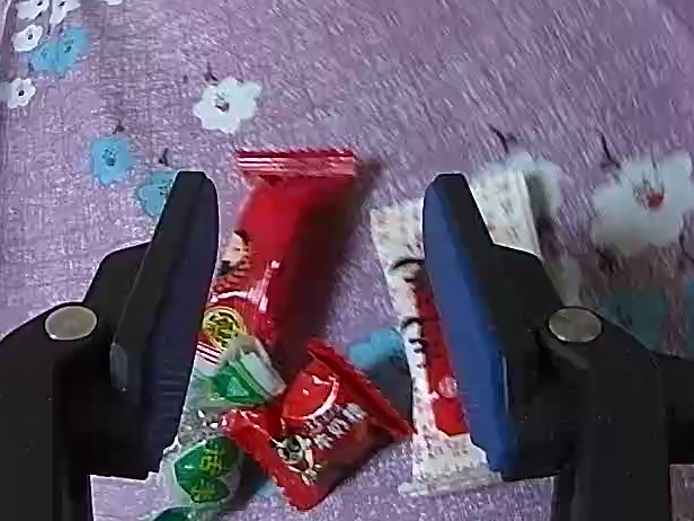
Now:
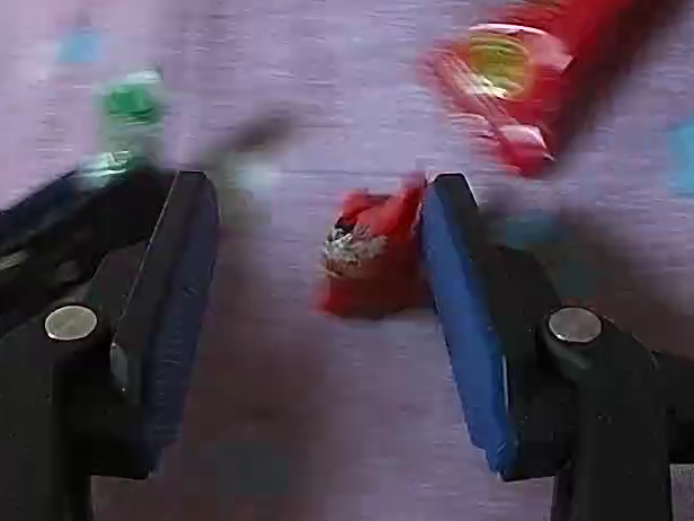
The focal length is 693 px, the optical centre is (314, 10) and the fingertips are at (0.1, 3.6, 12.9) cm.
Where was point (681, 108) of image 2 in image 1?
[355, 331]
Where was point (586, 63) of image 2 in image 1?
[271, 307]
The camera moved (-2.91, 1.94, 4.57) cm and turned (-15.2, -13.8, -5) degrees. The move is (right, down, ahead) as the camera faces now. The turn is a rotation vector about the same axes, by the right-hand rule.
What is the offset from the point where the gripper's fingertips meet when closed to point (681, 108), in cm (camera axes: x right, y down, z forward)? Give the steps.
Same point in image 1: (355, 331)
Lens distortion: too large to triangulate
Estimated depth ≈ 12.3 cm
Right of the camera ≈ 7.3 cm
Down from the camera ≈ 2.0 cm
From the fingertips = (right, down, depth) − fingertips = (7.3, 2.0, 12.3) − (0.1, 3.6, 12.9) = (7.2, -1.6, -0.6) cm
Would closing now pinch that exact spot? no
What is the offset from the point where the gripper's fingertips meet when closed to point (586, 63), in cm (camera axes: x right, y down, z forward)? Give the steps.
Same point in image 1: (271, 307)
Lens distortion: too large to triangulate
Estimated depth ≈ 13.0 cm
Right of the camera ≈ 5.4 cm
Down from the camera ≈ 1.1 cm
From the fingertips = (right, down, depth) − fingertips = (5.4, 1.1, 13.0) − (0.1, 3.6, 12.9) = (5.3, -2.5, 0.1) cm
Would closing now pinch that exact spot? no
